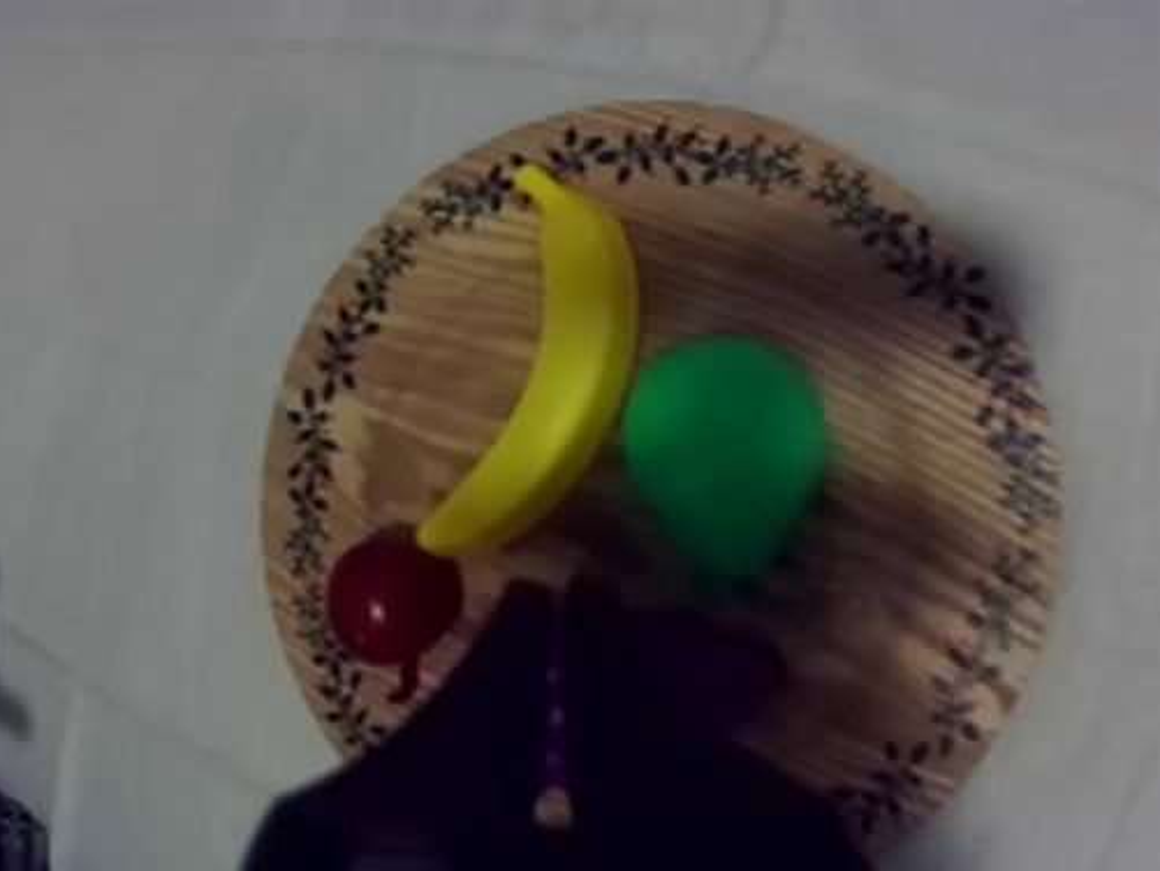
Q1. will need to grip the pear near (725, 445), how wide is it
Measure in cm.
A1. 6.5

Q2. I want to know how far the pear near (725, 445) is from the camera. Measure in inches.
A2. 10.3

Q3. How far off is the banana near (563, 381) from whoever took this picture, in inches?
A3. 11.9

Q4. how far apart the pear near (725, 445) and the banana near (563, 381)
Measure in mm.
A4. 66

